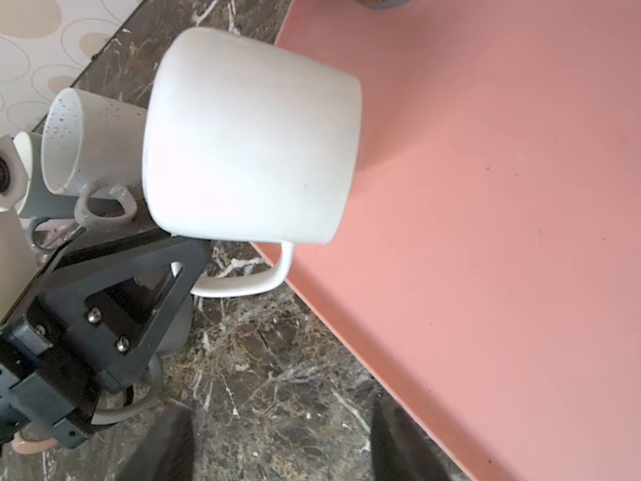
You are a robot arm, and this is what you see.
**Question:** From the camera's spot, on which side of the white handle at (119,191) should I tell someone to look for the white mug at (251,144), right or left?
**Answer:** right

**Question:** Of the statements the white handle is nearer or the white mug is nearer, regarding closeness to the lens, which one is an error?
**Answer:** the white handle is nearer

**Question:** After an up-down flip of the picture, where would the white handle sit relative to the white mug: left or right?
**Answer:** left

